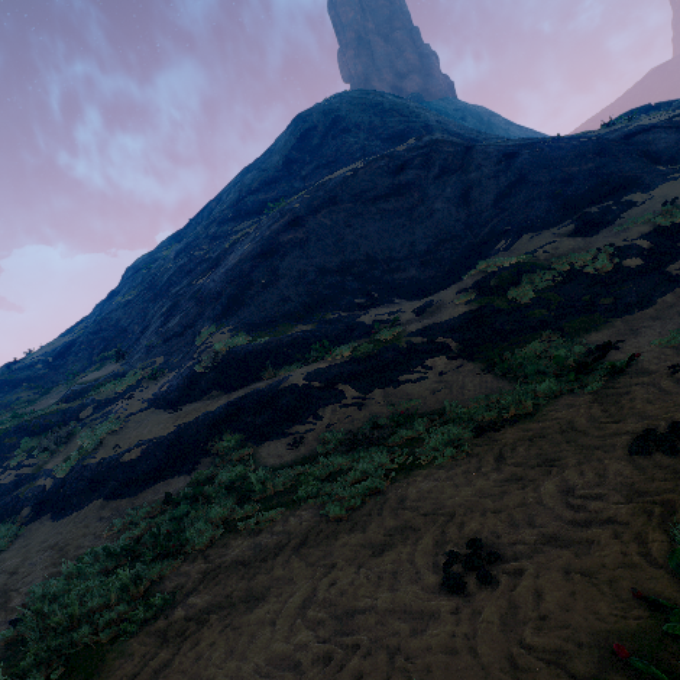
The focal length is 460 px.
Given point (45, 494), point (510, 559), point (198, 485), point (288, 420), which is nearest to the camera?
point (510, 559)

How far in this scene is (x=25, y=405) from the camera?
25.1 metres

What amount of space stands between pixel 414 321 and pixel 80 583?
36.1 ft

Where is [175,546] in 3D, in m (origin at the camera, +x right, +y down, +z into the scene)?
(-2.60, 3.27, 7.02)

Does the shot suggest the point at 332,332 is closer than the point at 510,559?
No

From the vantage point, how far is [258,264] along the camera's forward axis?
21.1 m

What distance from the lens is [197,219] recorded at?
143ft

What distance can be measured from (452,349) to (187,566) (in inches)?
324

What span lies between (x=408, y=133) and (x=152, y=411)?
28204 millimetres

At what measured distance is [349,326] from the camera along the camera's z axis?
15.9 m

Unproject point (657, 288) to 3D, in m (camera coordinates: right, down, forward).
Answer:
(7.67, -1.19, 11.34)

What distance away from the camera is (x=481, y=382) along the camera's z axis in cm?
1016

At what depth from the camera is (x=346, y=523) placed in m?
5.61

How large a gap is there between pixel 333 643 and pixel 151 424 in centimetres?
1225

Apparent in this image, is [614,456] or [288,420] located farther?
[288,420]

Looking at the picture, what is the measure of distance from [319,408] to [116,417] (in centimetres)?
864

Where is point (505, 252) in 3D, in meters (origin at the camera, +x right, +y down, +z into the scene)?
(6.21, -3.19, 17.80)

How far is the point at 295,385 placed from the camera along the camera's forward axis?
12434 millimetres

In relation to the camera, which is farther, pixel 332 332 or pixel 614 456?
pixel 332 332

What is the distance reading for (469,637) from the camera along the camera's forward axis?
2964mm

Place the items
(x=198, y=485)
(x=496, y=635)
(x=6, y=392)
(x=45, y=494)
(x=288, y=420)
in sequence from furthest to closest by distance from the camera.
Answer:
(x=6, y=392)
(x=45, y=494)
(x=288, y=420)
(x=198, y=485)
(x=496, y=635)

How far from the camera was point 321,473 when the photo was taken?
26.6ft

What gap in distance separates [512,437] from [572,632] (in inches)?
158
